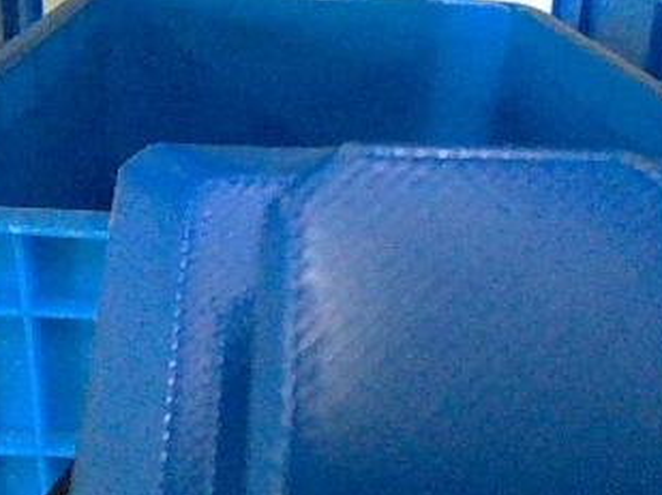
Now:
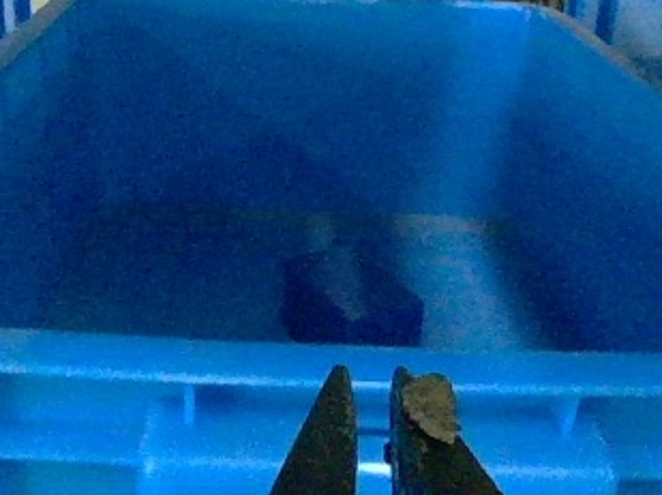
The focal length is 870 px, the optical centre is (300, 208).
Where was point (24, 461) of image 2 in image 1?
[79, 322]
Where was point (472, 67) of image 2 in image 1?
[457, 58]
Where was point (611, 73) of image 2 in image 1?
[579, 54]
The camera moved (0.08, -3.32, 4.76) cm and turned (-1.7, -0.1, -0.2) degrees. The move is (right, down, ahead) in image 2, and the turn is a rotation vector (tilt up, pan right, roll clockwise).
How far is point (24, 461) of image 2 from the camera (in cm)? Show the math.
In image 1: (79, 322)
Lens distortion: small
With the camera's turn undone = (79, 322) rotated by (1.7, 0.1, 0.2) degrees = (81, 295)
Parallax in y = 295 − 461 = -166 px
Pixels from centre = 295 − 208 = 87 px
Depth = (focal length × move down − pixels from centre × move ahead) / parallax = (870 × (-3.32) − 87 × 4.76) / (-166) = (-2888.4 − 414.12) / (-166) = -3302.52 / (-166) = 19.9 cm
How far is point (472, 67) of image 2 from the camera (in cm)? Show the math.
In image 1: (457, 58)
Lens distortion: small
With the camera's turn undone = (457, 58) rotated by (1.7, 0.1, 0.2) degrees = (460, 32)
Parallax in y = 32 − 67 = -35 px
Pixels from centre = 32 − 208 = -176 px
Depth = (focal length × move down − pixels from centre × move ahead) / parallax = (870 × (-3.32) − (-176) × 4.76) / (-35) = (-2888.4 − (-837.76)) / (-35) = -2050.64 / (-35) = 58.6 cm
